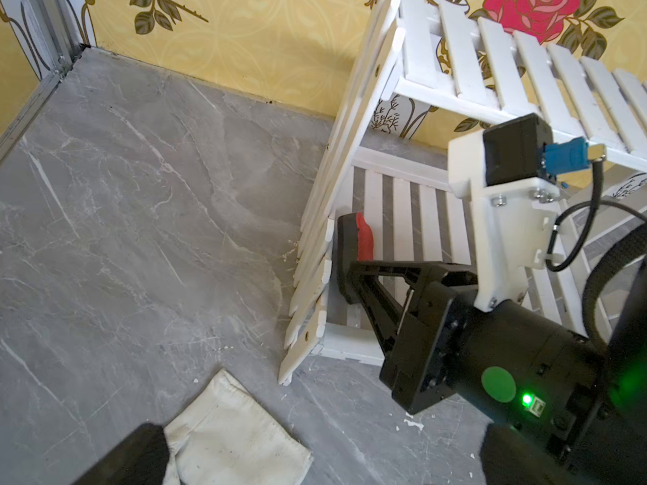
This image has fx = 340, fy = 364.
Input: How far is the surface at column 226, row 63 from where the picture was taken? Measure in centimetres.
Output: 55.6 centimetres
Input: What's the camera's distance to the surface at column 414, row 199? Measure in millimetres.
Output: 361 millimetres
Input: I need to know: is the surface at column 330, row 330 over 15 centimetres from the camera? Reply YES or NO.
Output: YES
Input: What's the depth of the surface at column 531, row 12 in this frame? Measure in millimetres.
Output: 477 millimetres
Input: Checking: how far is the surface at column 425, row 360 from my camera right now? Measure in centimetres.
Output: 16.1 centimetres
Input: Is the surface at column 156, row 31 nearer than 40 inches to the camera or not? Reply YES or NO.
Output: YES
